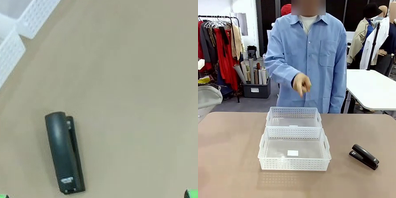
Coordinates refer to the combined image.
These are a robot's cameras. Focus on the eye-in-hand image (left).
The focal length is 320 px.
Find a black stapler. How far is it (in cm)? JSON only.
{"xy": [64, 152], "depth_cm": 43.9}
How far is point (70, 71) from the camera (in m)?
0.53
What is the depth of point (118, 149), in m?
0.47
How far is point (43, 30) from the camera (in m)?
0.58
